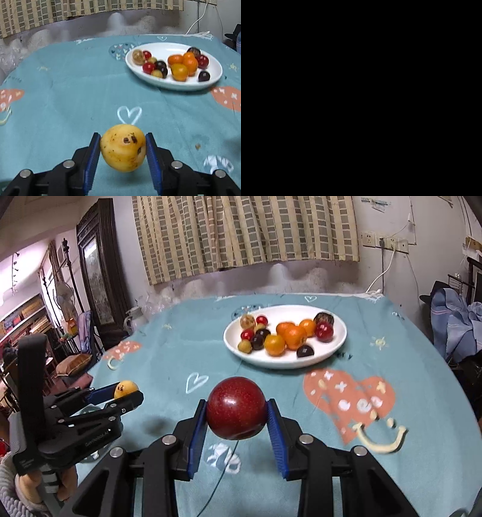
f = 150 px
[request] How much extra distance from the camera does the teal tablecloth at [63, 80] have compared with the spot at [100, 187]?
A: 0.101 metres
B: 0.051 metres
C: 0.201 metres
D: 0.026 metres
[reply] C
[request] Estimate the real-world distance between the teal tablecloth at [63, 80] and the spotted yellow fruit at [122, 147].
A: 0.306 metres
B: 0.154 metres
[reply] A
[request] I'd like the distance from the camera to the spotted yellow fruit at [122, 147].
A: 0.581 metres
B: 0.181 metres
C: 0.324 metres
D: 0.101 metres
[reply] D
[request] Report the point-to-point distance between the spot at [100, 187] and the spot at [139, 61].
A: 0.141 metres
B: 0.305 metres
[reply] B
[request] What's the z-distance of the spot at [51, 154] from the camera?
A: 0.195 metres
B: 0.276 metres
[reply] A
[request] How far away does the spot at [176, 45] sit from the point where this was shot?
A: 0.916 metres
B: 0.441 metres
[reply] B
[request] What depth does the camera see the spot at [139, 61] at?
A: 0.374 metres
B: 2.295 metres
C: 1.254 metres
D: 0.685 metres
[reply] A
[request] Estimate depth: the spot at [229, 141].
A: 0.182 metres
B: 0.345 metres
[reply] A
